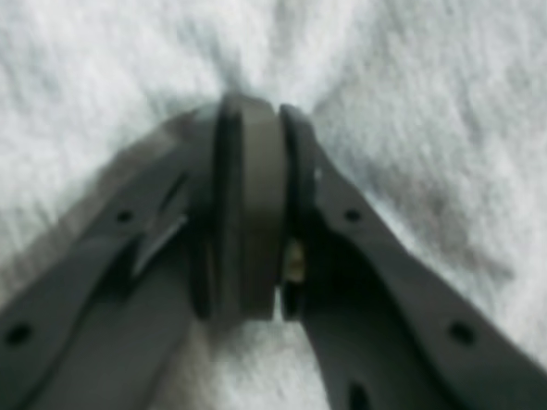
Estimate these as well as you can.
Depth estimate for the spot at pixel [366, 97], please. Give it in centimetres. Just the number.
13.0

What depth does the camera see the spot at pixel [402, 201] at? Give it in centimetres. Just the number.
13.2

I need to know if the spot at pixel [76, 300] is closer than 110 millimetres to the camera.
yes

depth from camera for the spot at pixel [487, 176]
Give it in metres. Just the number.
0.137

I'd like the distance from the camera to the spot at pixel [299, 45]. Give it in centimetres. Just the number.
12.3

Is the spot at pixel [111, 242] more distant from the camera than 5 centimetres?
yes

